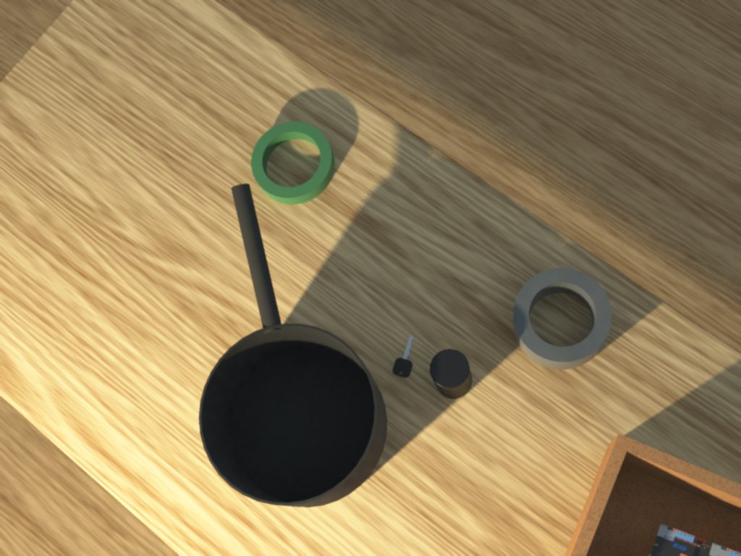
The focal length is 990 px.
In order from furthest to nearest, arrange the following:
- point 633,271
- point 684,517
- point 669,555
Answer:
point 633,271, point 684,517, point 669,555

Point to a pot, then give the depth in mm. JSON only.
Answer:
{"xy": [289, 402], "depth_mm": 1202}

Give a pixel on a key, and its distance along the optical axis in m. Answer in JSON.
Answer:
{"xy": [404, 362], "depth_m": 1.197}

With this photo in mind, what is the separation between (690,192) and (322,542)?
4.056ft

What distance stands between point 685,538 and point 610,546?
106mm

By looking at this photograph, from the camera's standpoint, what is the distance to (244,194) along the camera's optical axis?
3.714 ft

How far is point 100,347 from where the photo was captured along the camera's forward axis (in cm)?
125.9

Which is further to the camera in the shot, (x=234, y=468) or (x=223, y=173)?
(x=223, y=173)

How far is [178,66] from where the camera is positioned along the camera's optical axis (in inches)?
53.23

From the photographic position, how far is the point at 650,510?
1113 millimetres

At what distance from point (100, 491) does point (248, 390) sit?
0.974m

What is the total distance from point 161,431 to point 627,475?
0.558 metres

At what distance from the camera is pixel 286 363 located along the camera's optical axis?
3.988ft

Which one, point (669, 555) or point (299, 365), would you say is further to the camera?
point (299, 365)

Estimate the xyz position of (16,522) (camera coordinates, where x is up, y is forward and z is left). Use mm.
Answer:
(-506, 2051, 734)

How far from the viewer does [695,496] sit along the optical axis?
111.1 centimetres

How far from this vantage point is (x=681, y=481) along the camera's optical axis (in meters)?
1.053

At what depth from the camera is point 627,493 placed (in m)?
1.121

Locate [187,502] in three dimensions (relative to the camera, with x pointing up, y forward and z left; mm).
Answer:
(-270, 1191, 221)
